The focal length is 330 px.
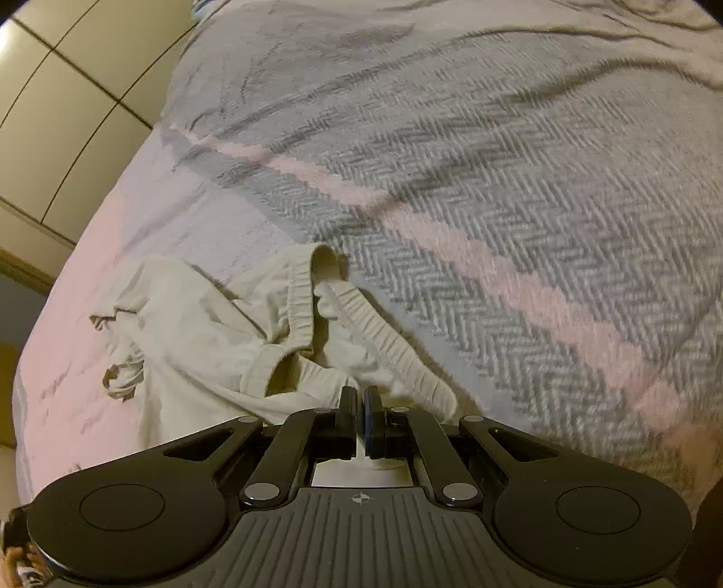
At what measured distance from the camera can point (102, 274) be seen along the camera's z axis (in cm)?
53.8

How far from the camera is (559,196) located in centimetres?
18.6

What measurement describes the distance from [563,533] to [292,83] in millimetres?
573

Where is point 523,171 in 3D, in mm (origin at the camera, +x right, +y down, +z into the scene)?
(119, -107, 210)

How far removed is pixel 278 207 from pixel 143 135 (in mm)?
1894

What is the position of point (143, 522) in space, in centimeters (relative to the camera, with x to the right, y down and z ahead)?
(-3.8, 3.5, 4.2)

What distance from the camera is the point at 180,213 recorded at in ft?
1.465

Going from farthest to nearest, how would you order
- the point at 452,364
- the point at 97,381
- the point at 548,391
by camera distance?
the point at 97,381, the point at 452,364, the point at 548,391

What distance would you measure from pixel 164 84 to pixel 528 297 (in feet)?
6.964

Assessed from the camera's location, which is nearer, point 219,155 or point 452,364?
point 452,364

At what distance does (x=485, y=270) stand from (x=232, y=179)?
0.357 m

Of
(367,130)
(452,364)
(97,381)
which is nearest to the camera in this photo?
(452,364)

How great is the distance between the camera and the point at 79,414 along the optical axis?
1.296 ft

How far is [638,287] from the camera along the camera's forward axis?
0.452 feet

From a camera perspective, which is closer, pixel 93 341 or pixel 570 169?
pixel 570 169

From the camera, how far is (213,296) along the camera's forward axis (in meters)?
0.252

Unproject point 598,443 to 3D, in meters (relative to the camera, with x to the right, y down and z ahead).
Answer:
(0.118, 0.061, 0.129)

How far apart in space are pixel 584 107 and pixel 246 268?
1.137ft

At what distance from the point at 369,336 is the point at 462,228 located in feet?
0.340

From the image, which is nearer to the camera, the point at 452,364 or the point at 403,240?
the point at 452,364

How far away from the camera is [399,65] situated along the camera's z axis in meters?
0.344

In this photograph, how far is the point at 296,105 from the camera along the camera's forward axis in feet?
1.326

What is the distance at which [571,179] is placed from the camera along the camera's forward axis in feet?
0.607
